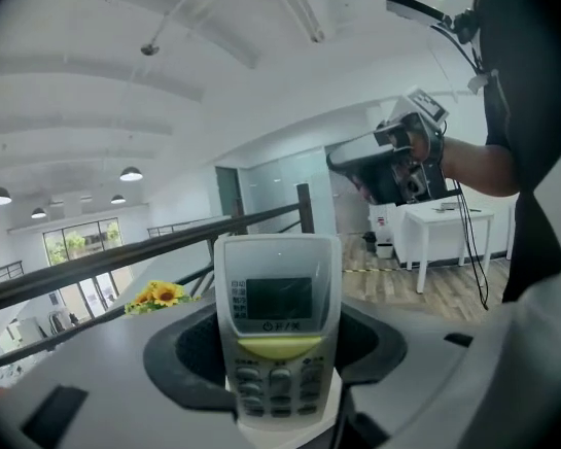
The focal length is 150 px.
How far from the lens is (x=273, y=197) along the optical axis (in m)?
5.161

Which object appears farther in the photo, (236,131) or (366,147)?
(236,131)

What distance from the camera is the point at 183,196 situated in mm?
4416

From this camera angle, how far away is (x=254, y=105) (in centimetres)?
240.7

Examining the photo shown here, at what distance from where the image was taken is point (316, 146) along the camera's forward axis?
404.9 cm

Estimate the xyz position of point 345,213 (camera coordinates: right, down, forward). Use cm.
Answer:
(177.4, -28.7, 407.0)

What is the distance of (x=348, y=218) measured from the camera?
13.292ft

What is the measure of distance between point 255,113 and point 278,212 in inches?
85.06

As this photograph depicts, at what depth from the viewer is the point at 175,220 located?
505.2cm

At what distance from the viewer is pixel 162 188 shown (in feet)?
16.498

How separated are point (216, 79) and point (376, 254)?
4.692 metres

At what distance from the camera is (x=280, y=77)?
80.59 inches

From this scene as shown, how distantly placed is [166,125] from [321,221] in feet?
17.797

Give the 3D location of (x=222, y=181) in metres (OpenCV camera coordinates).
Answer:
(-1.883, -1.389, 4.784)

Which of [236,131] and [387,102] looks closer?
[387,102]

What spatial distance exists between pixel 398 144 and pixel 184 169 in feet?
16.313

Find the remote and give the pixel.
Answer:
(279,318)
